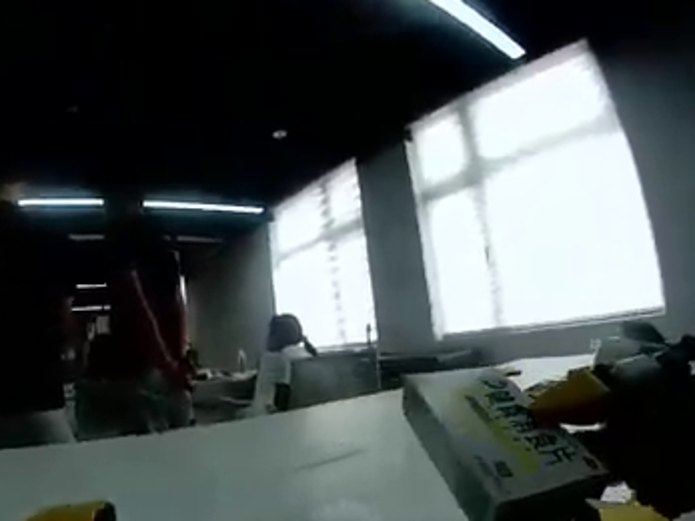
1. Checking: how far is the spot at pixel (457, 195) from my camera right now, in m?
3.25
2. Please tell me the depth of the spot at pixel (431, 167) as seen from the camera. Give it in m.
3.48
3. depth check: the spot at pixel (323, 237) vs the spot at pixel (5, 429), which is farther
spot at pixel (323, 237)
4. So how far away from us is the spot at pixel (303, 227) in this picture, in m?
4.97
5. depth from camera for the spot at pixel (207, 235)
Give it in m.
6.08
6. From this vantage point, how far off is the spot at pixel (445, 119), in m?
3.35
7. How far do you reckon the spot at pixel (5, 429) is from the spot at pixel (457, 195), in m?
3.20
